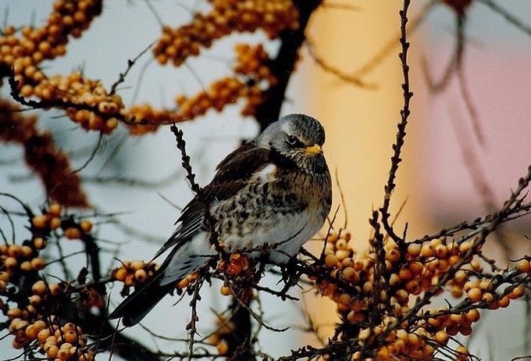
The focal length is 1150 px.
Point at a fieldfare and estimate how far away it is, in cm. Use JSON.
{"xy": [247, 208], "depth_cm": 92.7}
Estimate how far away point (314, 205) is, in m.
0.939
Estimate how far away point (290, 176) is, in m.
0.953
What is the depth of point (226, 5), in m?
0.963
